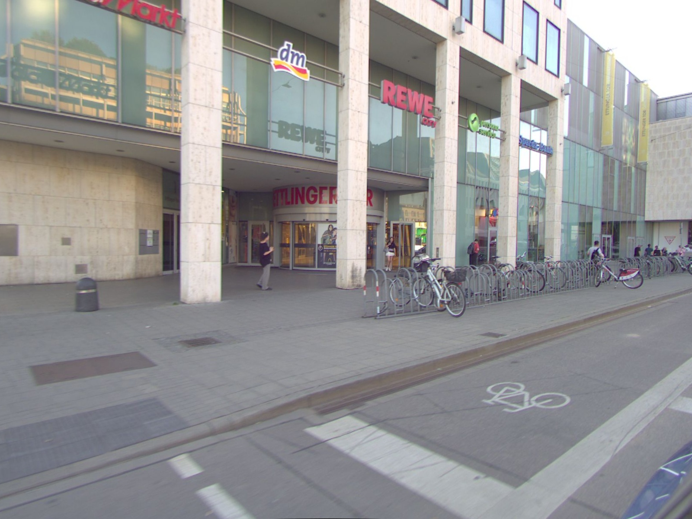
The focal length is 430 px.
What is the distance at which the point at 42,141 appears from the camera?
41.4ft

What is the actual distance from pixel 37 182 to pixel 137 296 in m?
5.61

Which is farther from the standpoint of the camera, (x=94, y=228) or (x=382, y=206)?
(x=382, y=206)

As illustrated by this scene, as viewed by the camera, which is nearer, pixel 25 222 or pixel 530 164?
pixel 25 222

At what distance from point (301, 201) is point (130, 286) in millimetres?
9894

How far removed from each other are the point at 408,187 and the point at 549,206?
25.9ft

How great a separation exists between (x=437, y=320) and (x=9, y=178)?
12.9m

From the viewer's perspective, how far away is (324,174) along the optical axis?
1862 centimetres

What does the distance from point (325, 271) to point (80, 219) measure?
9.71 metres

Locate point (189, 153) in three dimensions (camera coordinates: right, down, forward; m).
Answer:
(-3.71, -2.40, 9.99)

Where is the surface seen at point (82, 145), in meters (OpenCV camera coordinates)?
(-8.24, -3.44, 13.11)

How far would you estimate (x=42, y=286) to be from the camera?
12302 mm

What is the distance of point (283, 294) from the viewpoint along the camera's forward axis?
11728 mm

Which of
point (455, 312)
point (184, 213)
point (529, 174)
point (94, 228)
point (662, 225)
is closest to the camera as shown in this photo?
point (455, 312)

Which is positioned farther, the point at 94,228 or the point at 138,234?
the point at 138,234

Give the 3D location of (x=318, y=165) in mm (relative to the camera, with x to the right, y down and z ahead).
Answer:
(-1120, -3629, 17224)

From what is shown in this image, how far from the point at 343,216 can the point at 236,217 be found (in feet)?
41.6

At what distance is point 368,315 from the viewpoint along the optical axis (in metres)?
9.15

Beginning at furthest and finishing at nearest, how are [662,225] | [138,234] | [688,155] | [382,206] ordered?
1. [662,225]
2. [688,155]
3. [382,206]
4. [138,234]

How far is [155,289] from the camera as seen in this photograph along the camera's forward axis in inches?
481

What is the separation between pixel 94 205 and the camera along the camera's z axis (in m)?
14.0

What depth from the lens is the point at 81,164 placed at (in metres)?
13.7

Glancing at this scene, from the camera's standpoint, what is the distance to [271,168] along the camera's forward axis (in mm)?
17097
